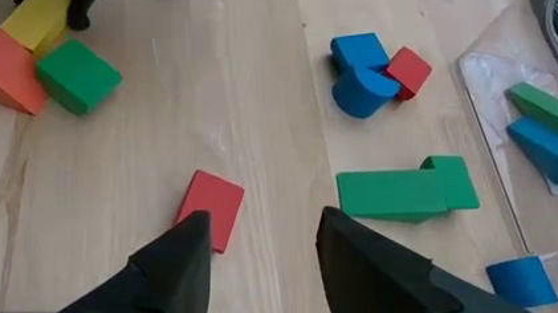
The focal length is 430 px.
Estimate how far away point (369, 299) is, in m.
0.08
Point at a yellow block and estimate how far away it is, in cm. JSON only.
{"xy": [33, 24], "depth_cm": 25.2}
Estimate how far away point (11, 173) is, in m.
0.23
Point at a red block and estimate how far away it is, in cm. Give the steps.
Position in the image: (214, 195)
Endpoints: (183, 200), (234, 221)
Span in pixels = √((234 - 183)² + (221 - 200)²) = 55 px
Actual span ≈ 3.0 cm
Distance from the camera = focal length · actual span / span in pixels = 430 · 3.0 / 55 = 23.5 cm
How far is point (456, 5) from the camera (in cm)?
43.1
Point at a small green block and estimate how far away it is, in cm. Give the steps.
Position in the image: (78, 77)
Endpoints: (49, 53), (101, 98)
Span in pixels = √((101 - 49)² + (98 - 53)²) = 69 px
Actual span ≈ 3.9 cm
Distance from the camera = focal length · actual span / span in pixels = 430 · 3.9 / 69 = 24.3 cm
